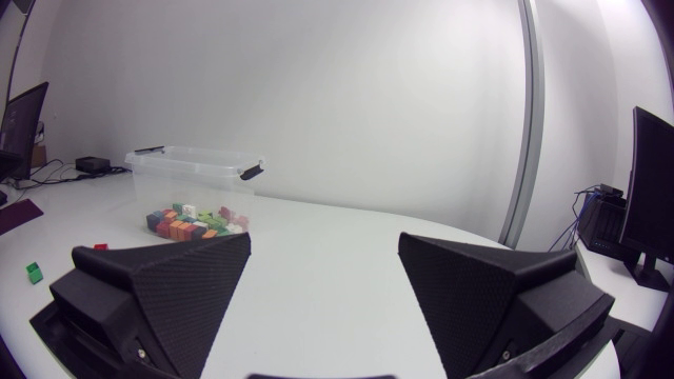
[request] Compared with pixel (289, 50), is pixel (234, 278) closer to the camera? (Y/N)
[reply] Y
[request] How far from the camera would you say pixel (453, 103) is? (in cm) Tell me briefly.
[reply] Approximately 72.6cm.
[request] Estimate how far from the lens pixel (476, 162) is. (in cm) Tell me briefly.
[reply] 76.0cm.
[request] How far is pixel (167, 126) from where the picture was taken? (in cm) Tell me briefly.
[reply] Maybe 80.7cm.
[request] Estimate depth: pixel (173, 20). (in cm) Tell me briefly.
[reply] The depth is 71.3cm.
[request] Estimate the distance between the camera and pixel (291, 50). (in cm) Tell me briefly.
[reply] About 72.8cm from the camera.
[request] What is the true 3D distance from pixel (167, 126) to pixel (234, 278)? (in cm) Tell me briefly.
[reply] The distance is about 98.1cm.
[request] Pixel (453, 103) to pixel (291, 50), how far? (in cm) Tell me briefly.
[reply] Best guess: 58.9cm.
